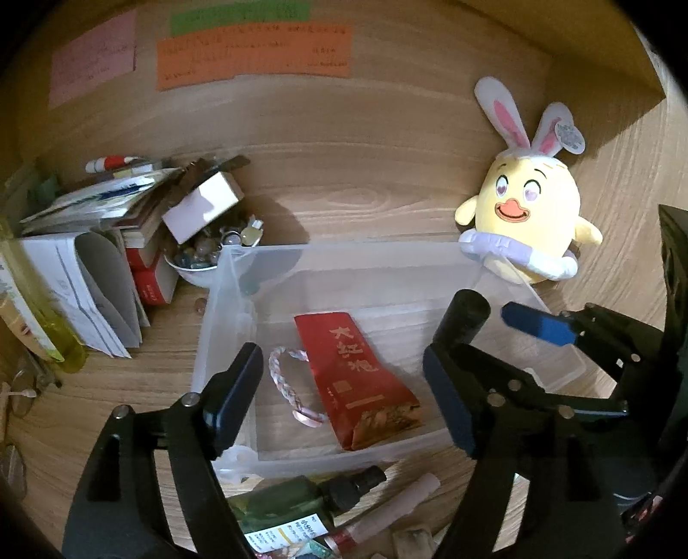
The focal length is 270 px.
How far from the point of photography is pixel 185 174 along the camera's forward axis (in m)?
0.189

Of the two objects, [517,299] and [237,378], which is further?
[517,299]

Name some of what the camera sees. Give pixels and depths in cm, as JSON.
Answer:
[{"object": "small white box", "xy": [202, 206], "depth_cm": 20.8}]

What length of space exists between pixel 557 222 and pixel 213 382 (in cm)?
34.4

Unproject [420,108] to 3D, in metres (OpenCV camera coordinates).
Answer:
(0.093, -0.205, 0.262)

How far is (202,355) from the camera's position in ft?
0.399

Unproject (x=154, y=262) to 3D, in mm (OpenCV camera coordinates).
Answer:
(-180, -15, 205)

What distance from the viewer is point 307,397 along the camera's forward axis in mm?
184

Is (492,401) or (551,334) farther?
(551,334)

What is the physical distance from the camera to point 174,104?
0.190 metres

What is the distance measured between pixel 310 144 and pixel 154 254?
7.97 inches

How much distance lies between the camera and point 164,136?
20.8 cm

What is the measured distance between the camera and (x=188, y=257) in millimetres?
216

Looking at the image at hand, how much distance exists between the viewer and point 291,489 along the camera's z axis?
10.6cm

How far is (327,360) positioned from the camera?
0.633 feet

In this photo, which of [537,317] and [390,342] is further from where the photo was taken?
[390,342]

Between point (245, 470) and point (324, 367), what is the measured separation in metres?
0.106

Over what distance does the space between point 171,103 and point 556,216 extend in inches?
17.47
